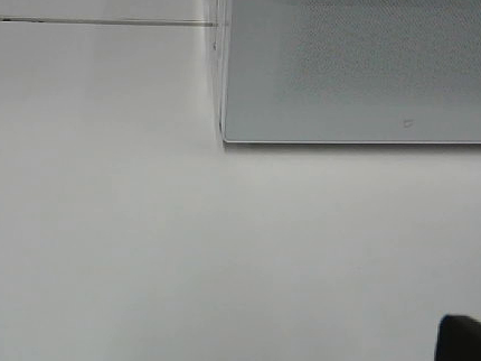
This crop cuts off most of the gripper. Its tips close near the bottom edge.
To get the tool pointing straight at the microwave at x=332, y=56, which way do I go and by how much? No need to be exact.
10 cm to the right, 3 cm up

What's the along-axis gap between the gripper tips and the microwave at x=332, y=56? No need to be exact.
36 cm

